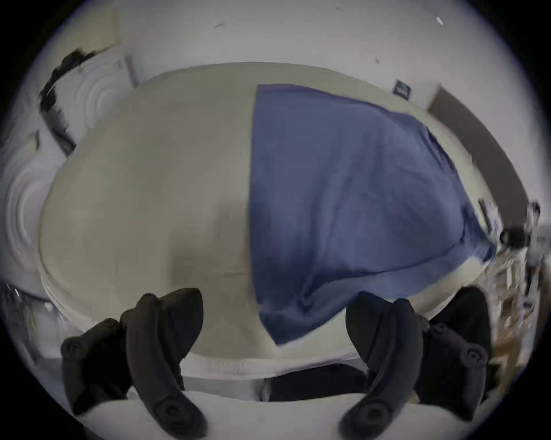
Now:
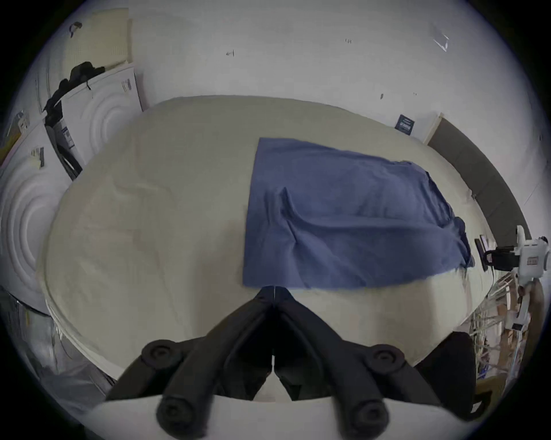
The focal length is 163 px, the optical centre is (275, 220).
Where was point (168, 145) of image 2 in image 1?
[164, 103]
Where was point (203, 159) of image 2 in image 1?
[201, 106]
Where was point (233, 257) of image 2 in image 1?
[237, 177]
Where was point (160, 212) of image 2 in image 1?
[159, 151]
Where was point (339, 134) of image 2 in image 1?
[337, 88]
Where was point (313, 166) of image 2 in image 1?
[313, 106]
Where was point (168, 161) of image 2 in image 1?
[165, 114]
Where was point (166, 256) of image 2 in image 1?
[164, 187]
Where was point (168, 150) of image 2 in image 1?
[165, 106]
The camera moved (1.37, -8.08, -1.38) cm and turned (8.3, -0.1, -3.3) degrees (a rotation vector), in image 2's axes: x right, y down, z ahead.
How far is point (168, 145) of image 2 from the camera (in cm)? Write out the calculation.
Match in image 1: (164, 103)
Lens distortion: too large to triangulate
Depth ≈ 35.5 cm
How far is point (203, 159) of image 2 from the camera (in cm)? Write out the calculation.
Match in image 1: (201, 106)
Lens distortion: too large to triangulate
Depth ≈ 32.6 cm
